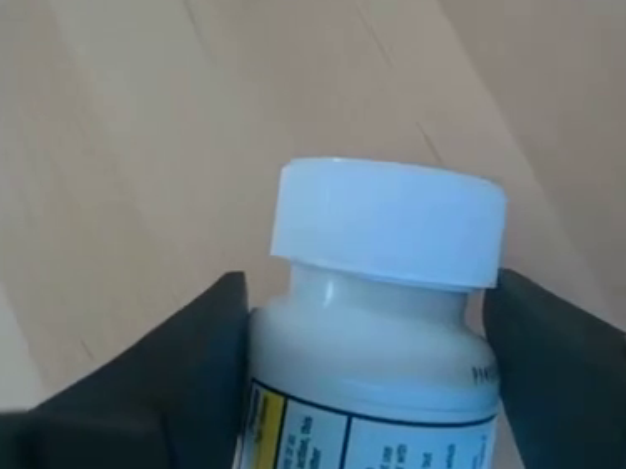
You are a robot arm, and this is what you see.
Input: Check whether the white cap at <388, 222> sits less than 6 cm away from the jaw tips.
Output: Yes
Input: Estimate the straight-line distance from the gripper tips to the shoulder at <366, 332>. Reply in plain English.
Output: The separation between the fingertips and the shoulder at <366, 332> measures 1.0 in.
